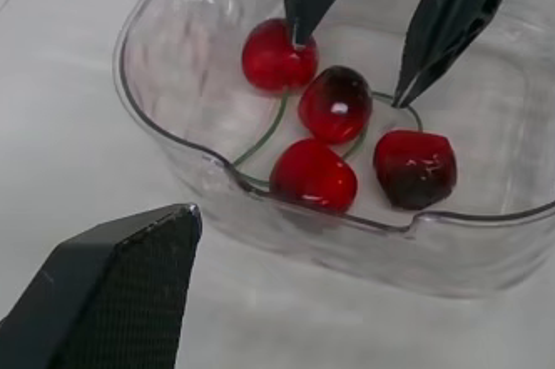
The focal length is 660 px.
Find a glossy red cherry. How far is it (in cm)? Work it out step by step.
Position in the image: (335, 102)
Opposite edges: (311, 132), (363, 80)
Span in pixels = sqrt((363 - 311)^2 + (132 - 80)^2) = 74 px
Actual span: about 2.8 cm
Depth = focal length * actual span / span in pixels = 660 * 2.8 / 74 = 25.0 cm
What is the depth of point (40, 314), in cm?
6.4
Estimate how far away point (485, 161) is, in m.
0.263
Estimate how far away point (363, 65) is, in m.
0.287
